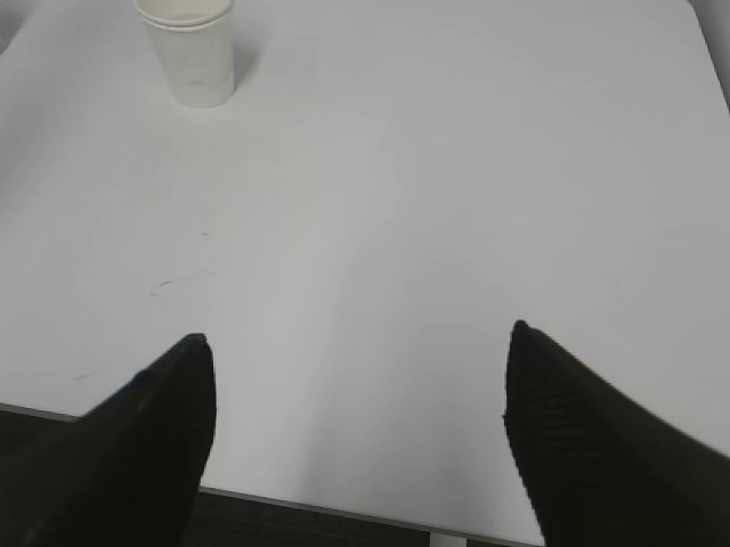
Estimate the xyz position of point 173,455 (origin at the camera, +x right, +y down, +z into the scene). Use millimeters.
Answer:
(-33, 35, 96)

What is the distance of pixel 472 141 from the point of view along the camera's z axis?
49.0cm

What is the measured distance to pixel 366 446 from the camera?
327mm

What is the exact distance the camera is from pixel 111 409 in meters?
0.086

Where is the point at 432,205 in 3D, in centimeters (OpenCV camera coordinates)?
(5.2, -3.7, 44.2)

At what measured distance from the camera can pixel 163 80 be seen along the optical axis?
492mm

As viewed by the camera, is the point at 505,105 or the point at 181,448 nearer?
the point at 181,448

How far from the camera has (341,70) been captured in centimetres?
53.0

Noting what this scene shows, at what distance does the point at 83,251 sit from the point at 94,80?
182 mm

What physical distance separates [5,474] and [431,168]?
1.377 ft

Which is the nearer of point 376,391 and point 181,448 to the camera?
point 181,448

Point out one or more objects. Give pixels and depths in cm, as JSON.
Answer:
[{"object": "cup", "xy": [191, 48], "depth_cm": 41.7}]

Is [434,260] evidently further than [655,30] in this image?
No

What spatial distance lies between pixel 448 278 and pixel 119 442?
33.8 cm

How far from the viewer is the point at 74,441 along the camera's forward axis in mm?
78

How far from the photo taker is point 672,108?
0.546 meters

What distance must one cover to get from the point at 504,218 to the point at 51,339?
0.326 m

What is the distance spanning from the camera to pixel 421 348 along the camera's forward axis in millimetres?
367
